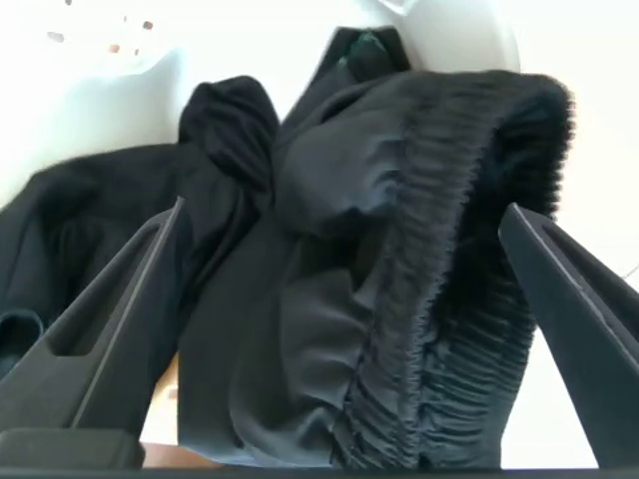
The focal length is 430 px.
1. Which is the far one, the spot at (277, 49) or the spot at (345, 454)?
That would be the spot at (277, 49).
2. I need to know which is nearer the camera, the spot at (221, 272) or the spot at (389, 40).
It looks like the spot at (221, 272) is nearer.
3. What's the z-distance of the spot at (289, 111) from the camera in cm? A rough figure will do.
Approximately 53 cm.
4. Quick check: how far is the spot at (217, 359) from the spot at (463, 116) in cm? A rough figure will do.
I get 22 cm.
5. Which object lies further away from the lens, the spot at (463, 116) or the spot at (217, 359)?
It would be the spot at (217, 359).
